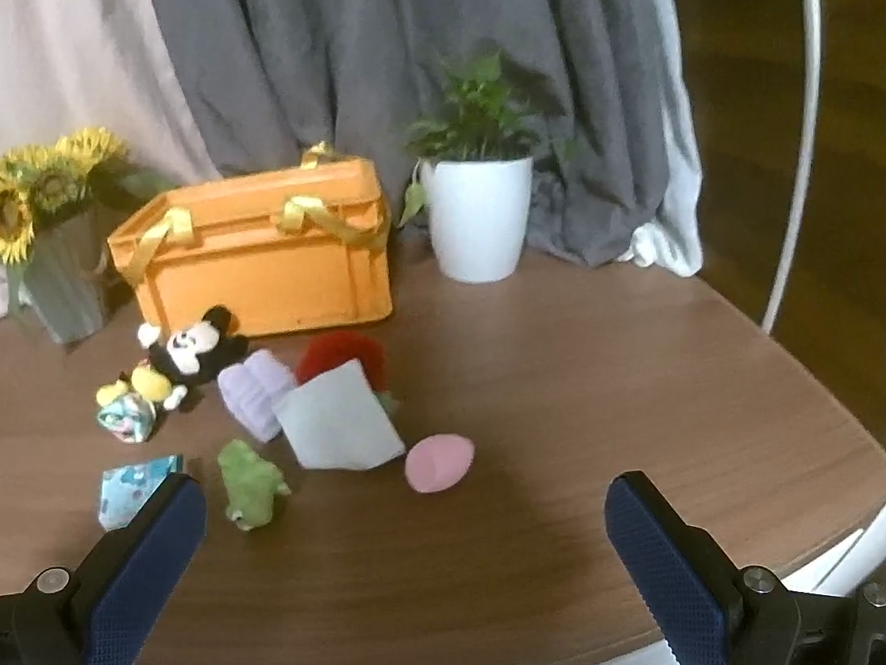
Q: Tell me the distance from the viewpoint to the white potted plant. Use millimetres.
A: approximately 531 millimeters
Q: What's the depth to the pink sponge, in millimetres?
A: approximately 320 millimeters
Q: nearer the camera? the green frog plush at pixel x=247, y=481 or the small patterned pouch
A: the green frog plush
Q: Determine whether the blue tissue pack or the Mickey Mouse plush at pixel x=179, y=361 is closer to the camera.
A: the blue tissue pack
Q: Which one is closer up, the grey vase or the lilac towel roll?
A: the lilac towel roll
Q: How far does the camera sit from the orange crate, in millimetres?
A: approximately 471 millimeters
Q: Hey, how wide's the pink sponge, in millimetres?
A: approximately 46 millimeters
